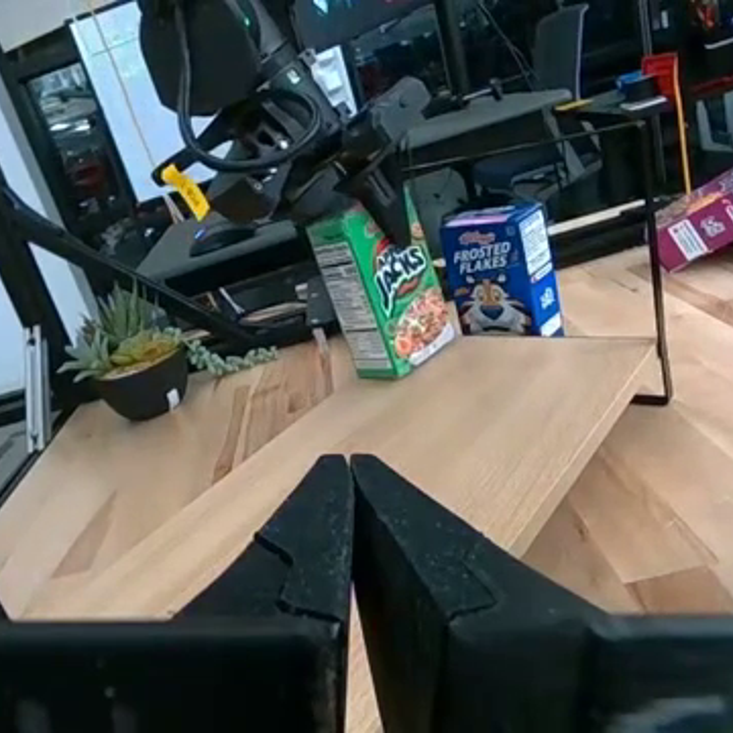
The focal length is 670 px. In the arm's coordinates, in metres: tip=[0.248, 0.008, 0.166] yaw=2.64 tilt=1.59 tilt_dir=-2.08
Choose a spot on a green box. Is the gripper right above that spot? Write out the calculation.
Green box: pixel (381, 277)
Going straight down, the gripper lands: below the picture
Offset right in the picture ≈ 0.039 m
Offset up in the picture ≈ 0.364 m
Picture right, in the arm's axes = (cos(yaw), sin(yaw)) = (cos(2.64), sin(2.64)) = (-0.877, 0.481)
Picture up, in the arm's axes = (-sin(yaw), cos(yaw)) = (-0.481, -0.877)
Move = offset right · picture right + offset up · picture up = 0.039 · (-0.877, 0.481) + 0.364 · (-0.481, -0.877) = (-0.209, -0.300) m
New position = tip + move = (0.248, 0.008) + (-0.209, -0.300) = (0.039, -0.292) m
Length of the move = √((-0.209)² + (-0.300)²) = 0.366 m
Lined up (within 0.02 m)? 0.366 ≥ 0.02, so no
